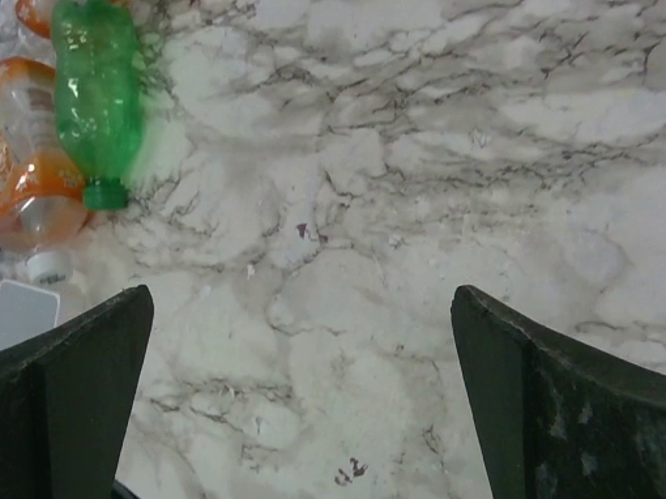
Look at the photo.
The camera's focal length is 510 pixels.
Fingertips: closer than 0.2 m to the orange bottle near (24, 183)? No.
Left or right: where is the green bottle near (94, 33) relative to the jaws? Left.
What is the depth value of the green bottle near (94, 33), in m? 0.381 m.
